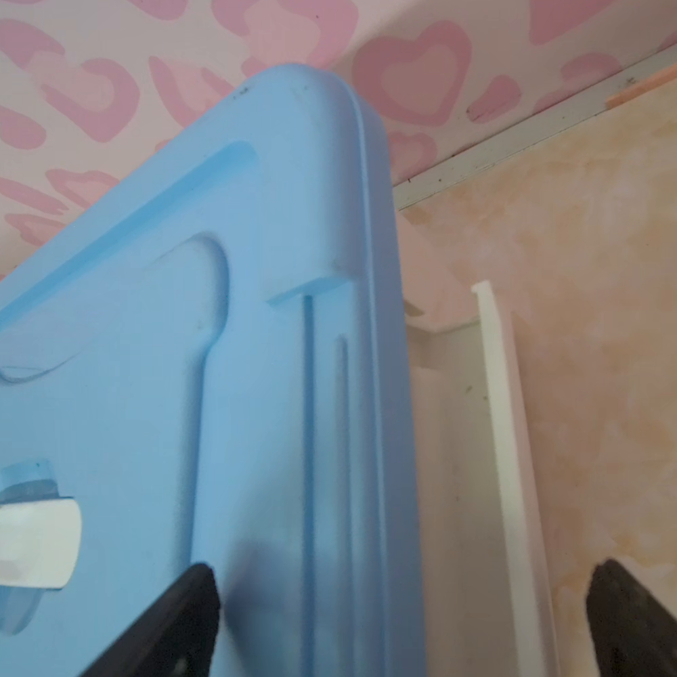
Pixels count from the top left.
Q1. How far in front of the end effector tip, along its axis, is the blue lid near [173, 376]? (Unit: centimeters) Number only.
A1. 4.5

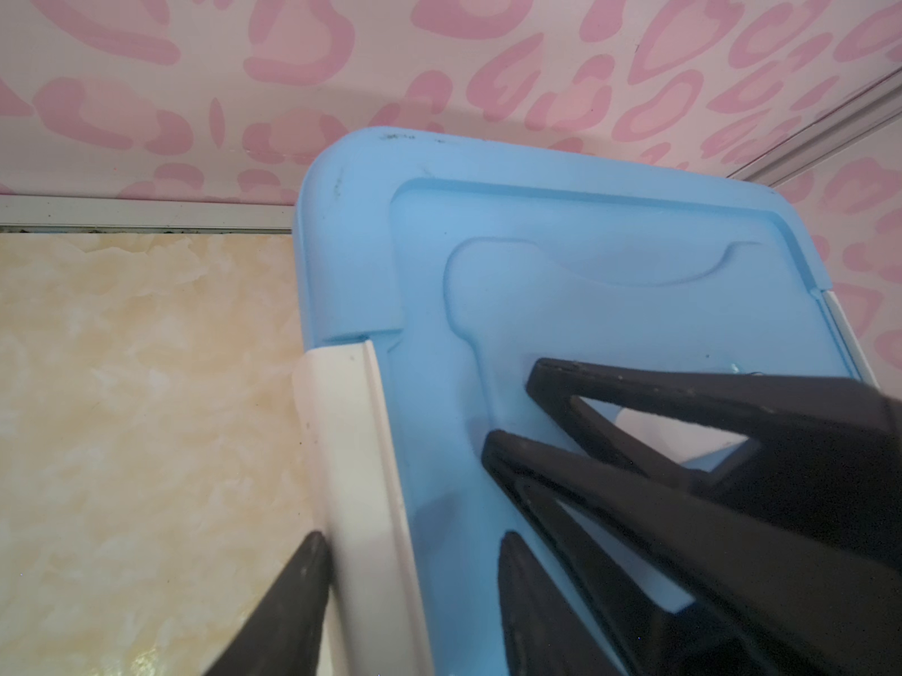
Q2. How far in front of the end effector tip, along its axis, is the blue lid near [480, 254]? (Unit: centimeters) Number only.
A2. 7.4

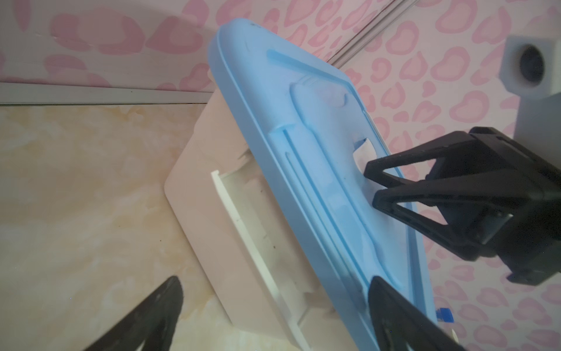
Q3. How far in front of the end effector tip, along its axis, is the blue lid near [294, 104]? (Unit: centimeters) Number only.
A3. 7.2

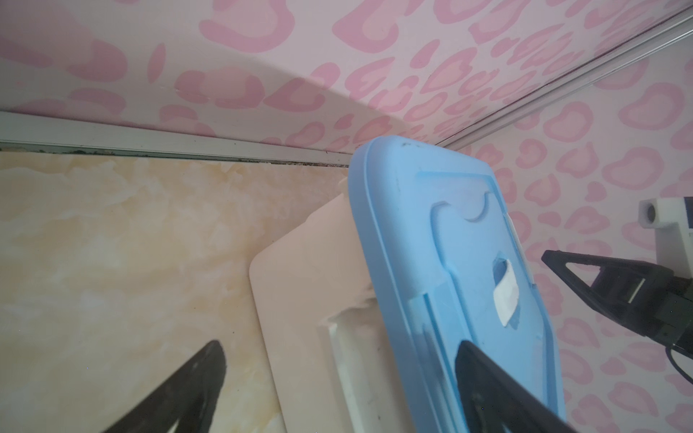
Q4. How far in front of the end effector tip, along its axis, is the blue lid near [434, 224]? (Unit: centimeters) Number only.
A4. 5.1

